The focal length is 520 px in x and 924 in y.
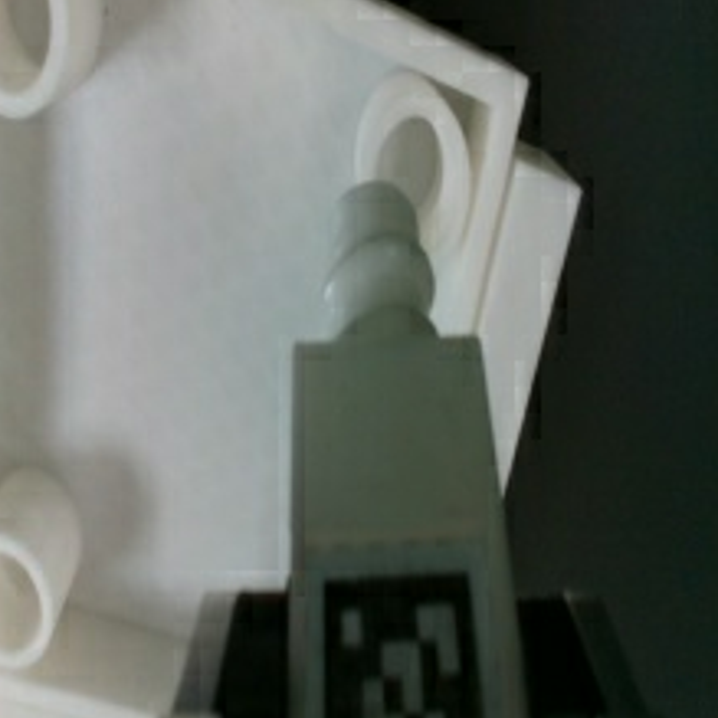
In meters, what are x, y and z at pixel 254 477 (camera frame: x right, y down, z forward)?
(-0.041, 0.026, 0.203)

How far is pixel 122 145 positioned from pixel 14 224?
4.1cm

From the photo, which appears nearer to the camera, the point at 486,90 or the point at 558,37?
the point at 486,90

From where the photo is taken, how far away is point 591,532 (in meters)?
0.218

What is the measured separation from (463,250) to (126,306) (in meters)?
0.117

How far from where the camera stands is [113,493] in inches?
7.90

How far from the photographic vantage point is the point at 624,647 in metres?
0.234

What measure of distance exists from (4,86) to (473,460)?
0.469 ft

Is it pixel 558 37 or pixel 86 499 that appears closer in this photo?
pixel 558 37

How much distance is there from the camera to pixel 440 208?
161 millimetres

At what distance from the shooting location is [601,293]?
19.2cm

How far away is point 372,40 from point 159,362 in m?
0.103

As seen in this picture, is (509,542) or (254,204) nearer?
(254,204)

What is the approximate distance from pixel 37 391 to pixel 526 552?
0.193 metres

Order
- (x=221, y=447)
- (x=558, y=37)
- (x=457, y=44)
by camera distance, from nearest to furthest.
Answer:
1. (x=457, y=44)
2. (x=558, y=37)
3. (x=221, y=447)

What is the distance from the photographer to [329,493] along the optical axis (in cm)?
7.4

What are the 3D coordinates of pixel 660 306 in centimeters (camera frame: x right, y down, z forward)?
(11.3, -1.1, 19.5)

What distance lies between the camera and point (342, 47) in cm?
16.5

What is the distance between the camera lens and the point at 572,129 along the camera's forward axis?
177mm

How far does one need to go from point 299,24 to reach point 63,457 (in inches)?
4.99

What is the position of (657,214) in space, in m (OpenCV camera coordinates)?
(0.107, -0.029, 0.186)

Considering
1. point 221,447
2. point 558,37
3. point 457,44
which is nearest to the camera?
point 457,44

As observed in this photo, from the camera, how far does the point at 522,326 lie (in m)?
0.163
